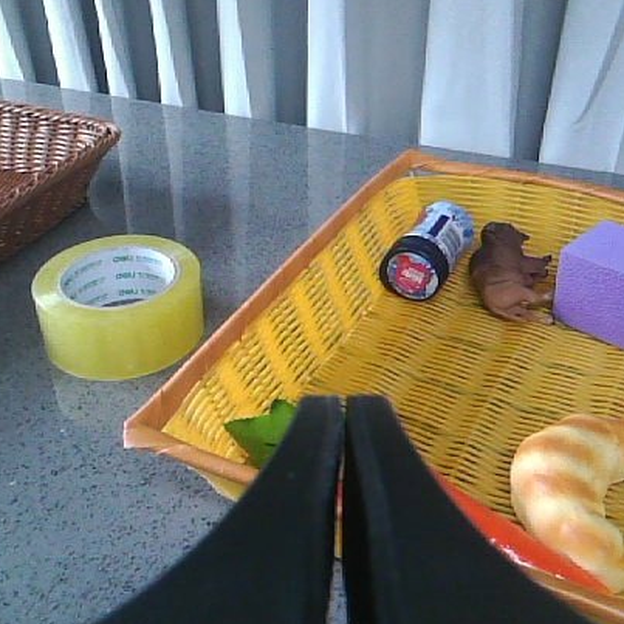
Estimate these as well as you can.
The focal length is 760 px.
straight-line distance the tape seen at [121, 329] to the yellow basket seen at [473, 380]: 0.235 m.
depth of the tape: 0.502 m.
width across the tape: 0.107 m.
the yellow basket depth from viewpoint: 0.511 m.
